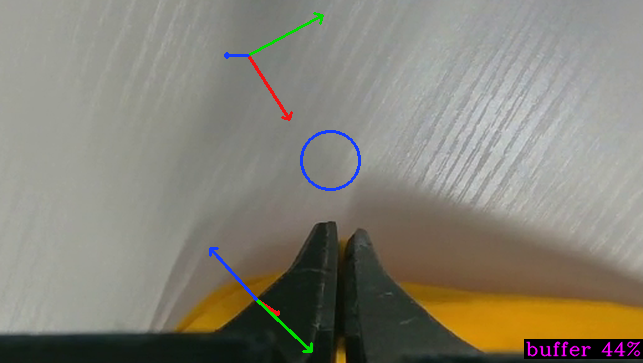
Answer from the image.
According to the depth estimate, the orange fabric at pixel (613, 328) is 18.1 cm from the camera.
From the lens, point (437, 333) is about 8.0 cm away.
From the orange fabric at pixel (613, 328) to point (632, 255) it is 2.7 cm.
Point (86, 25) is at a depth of 14.6 cm.
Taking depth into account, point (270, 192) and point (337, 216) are 2.3 cm apart.
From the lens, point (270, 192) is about 16.8 cm away.
